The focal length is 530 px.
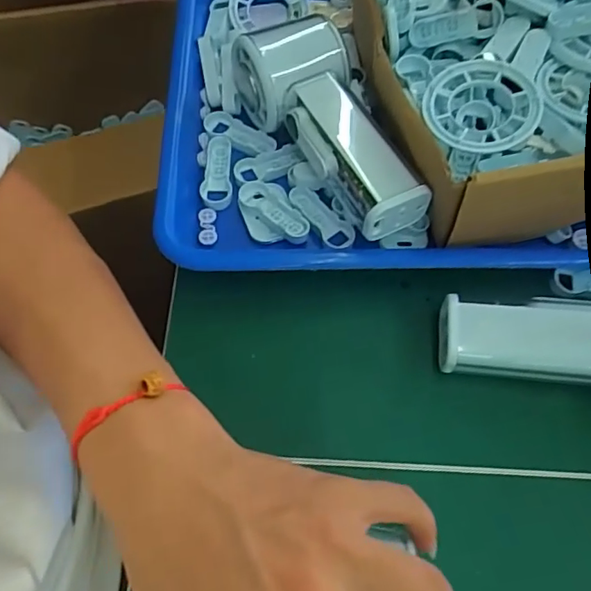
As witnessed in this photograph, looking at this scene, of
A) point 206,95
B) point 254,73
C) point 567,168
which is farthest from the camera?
point 206,95

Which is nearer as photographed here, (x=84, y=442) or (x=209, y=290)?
(x=84, y=442)

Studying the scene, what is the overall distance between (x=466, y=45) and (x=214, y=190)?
0.554 ft

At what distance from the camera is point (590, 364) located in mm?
259

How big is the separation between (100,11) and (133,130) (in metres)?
0.173

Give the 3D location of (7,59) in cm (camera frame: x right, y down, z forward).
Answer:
(-38.7, -31.8, 71.2)

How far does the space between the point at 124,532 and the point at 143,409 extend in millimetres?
43

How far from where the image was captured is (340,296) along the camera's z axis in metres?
0.309

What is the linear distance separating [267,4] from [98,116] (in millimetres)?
543

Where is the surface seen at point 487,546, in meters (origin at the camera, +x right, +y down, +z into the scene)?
(0.140, 0.182, 0.383)

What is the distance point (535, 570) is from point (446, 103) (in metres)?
0.322

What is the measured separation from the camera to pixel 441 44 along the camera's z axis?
304 millimetres

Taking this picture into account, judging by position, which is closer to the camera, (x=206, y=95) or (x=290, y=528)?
(x=290, y=528)

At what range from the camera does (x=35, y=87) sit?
76.1 cm

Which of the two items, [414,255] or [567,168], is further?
[414,255]

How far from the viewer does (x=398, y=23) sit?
0.971 ft

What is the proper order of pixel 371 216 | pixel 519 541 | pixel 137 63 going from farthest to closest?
pixel 137 63
pixel 519 541
pixel 371 216

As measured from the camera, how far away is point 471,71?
274 mm

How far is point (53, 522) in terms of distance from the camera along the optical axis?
0.848ft

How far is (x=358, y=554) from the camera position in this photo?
18.4 cm

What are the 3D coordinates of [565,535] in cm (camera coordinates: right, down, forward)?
(19.3, 17.1, 37.8)

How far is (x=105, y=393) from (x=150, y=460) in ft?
0.114

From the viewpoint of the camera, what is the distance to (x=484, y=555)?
0.381m
